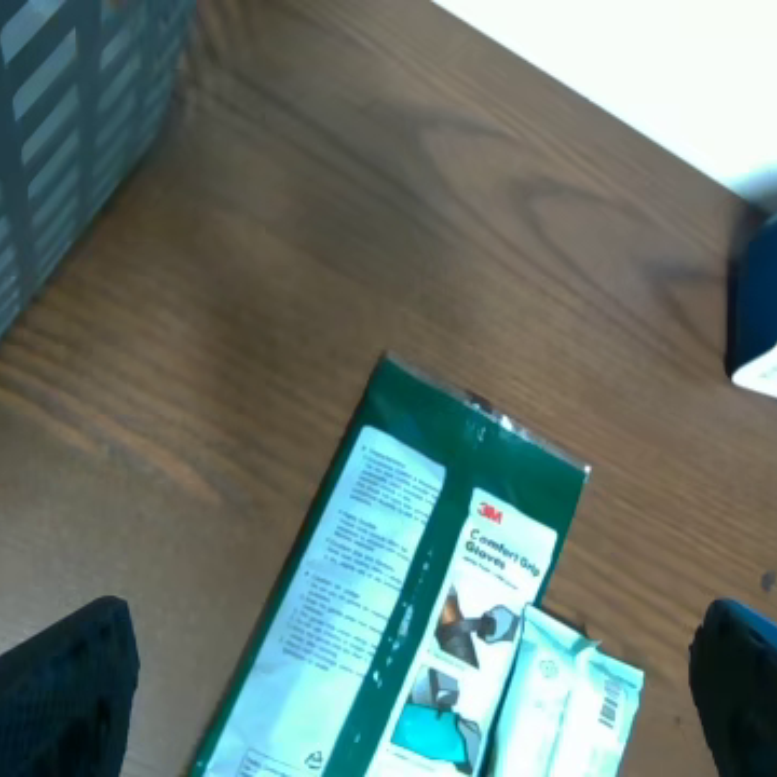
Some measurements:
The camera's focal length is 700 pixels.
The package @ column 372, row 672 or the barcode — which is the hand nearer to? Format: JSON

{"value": "package"}

